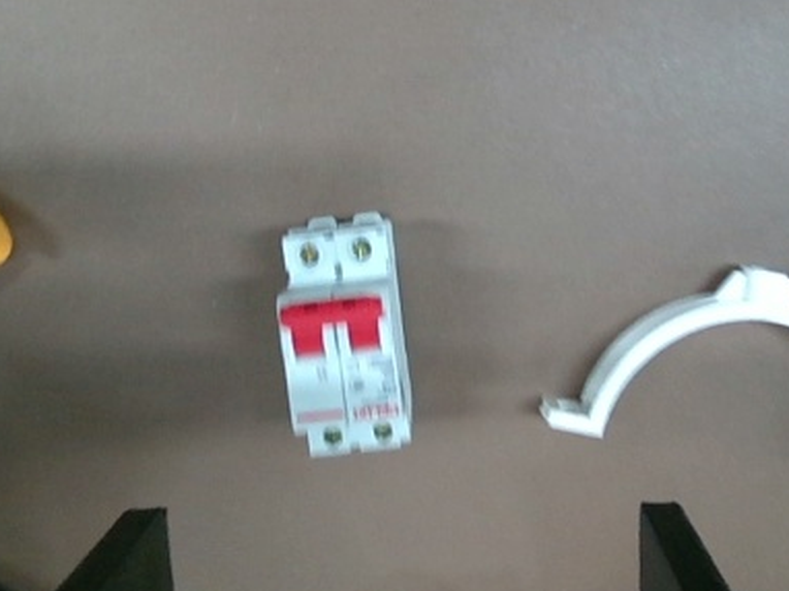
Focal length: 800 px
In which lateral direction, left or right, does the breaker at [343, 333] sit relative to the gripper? Left.
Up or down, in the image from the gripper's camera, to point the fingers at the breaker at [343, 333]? Up.
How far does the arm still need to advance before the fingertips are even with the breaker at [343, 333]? 3.2 inches.
